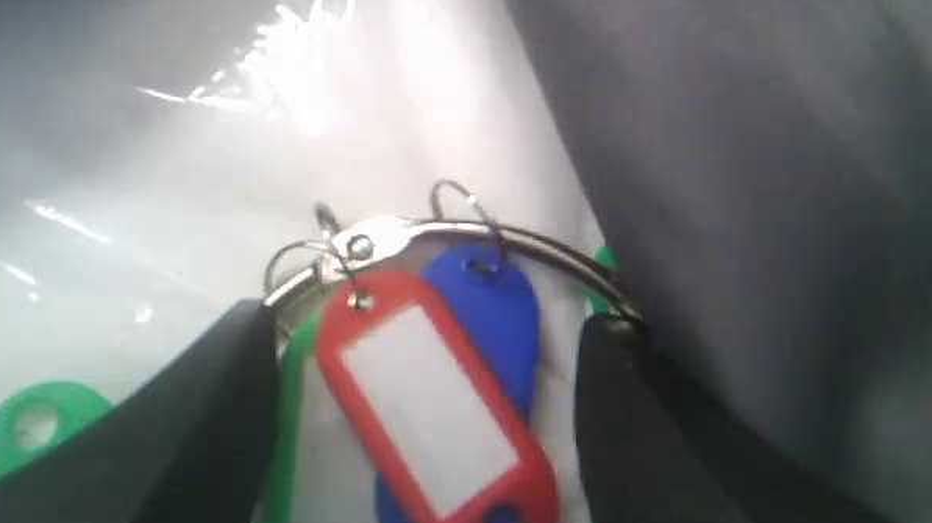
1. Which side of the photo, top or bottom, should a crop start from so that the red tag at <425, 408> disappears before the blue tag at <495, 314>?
Bottom.
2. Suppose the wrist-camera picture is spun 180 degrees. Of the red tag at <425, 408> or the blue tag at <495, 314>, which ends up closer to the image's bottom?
The blue tag.
